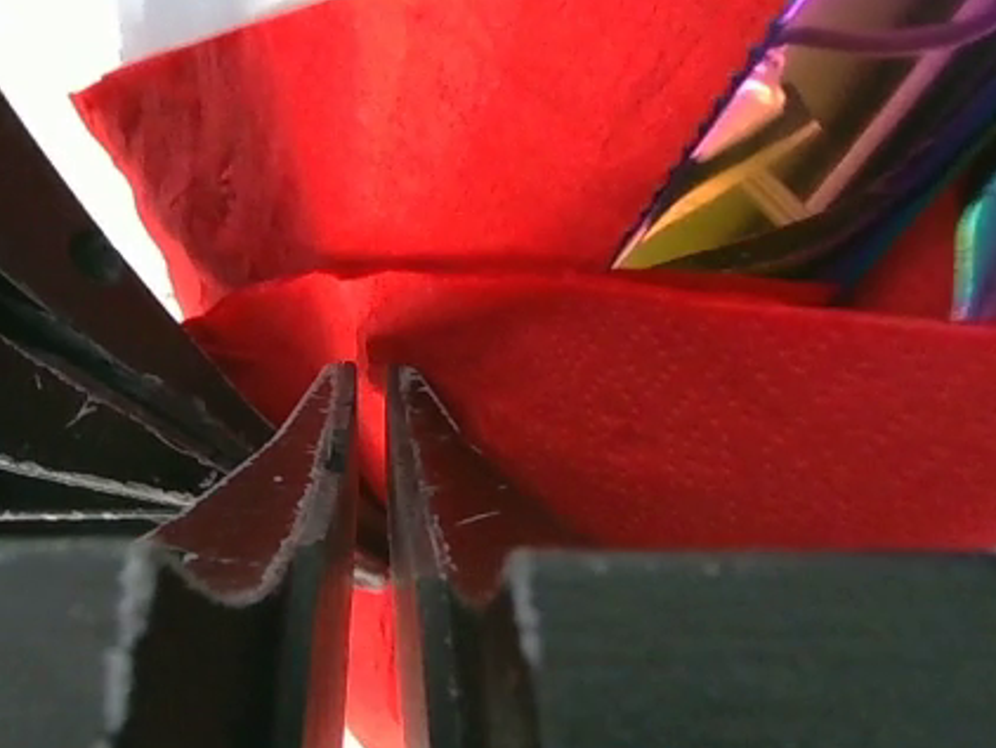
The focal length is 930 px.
If you were moving the napkin at (749, 409) instead, would you move it left or right, as the camera sees it, to put it dead centre? Return JSON.
Answer:
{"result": "left"}
To tow the utensils at (874, 34) toward the nearer side edge of the picture, do you pull it right? Return JSON.
Answer:
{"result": "yes"}
